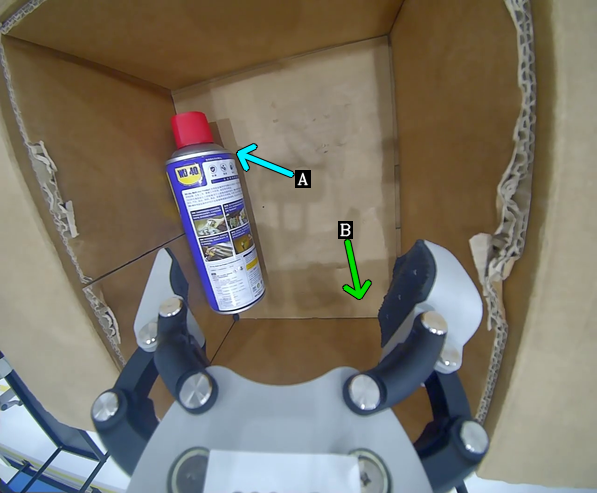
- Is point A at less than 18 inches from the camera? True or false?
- true
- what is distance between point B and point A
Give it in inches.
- 8.3 inches
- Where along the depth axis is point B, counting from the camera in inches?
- 10.4 inches
